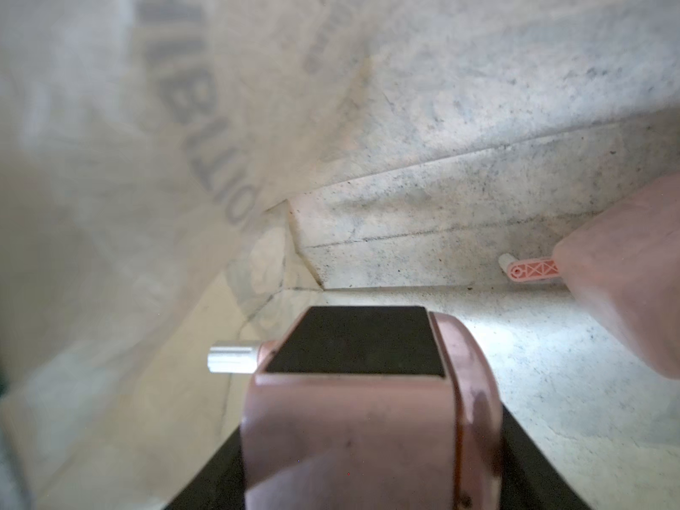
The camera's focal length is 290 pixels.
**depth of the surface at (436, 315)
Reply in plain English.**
It's roughly 9.3 cm from the lens.

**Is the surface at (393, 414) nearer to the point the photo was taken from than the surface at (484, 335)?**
yes

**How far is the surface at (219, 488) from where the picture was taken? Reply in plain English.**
6.5 cm from the camera.

